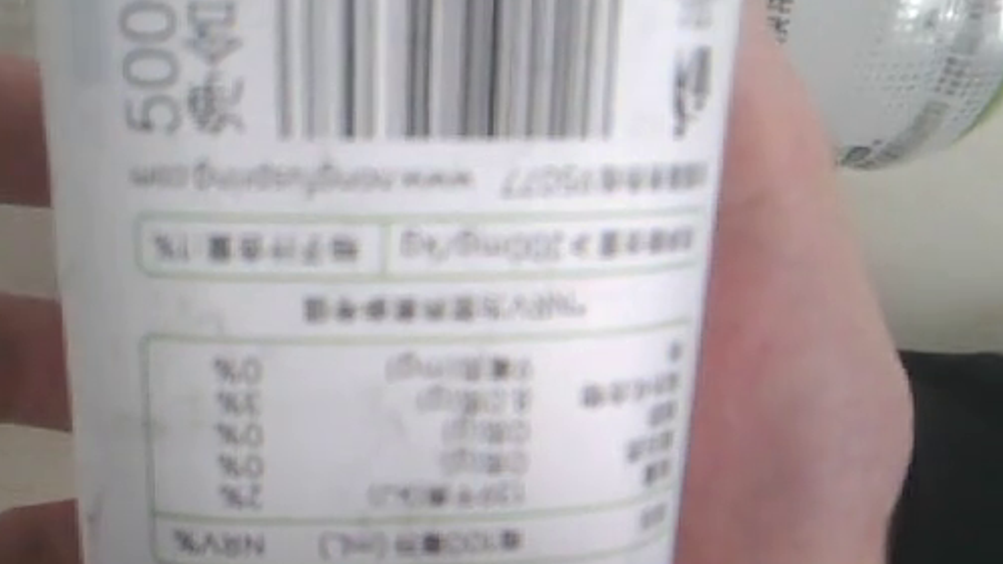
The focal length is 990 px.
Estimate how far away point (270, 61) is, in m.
0.07
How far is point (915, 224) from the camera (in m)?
0.23
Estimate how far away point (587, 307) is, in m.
0.08
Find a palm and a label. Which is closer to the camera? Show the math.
Palm: at (792, 413), depth ≈ 14.3 cm
Label: at (389, 413), depth ≈ 7.7 cm
Compare the depths: 7.7 < 14.3
Answer: label
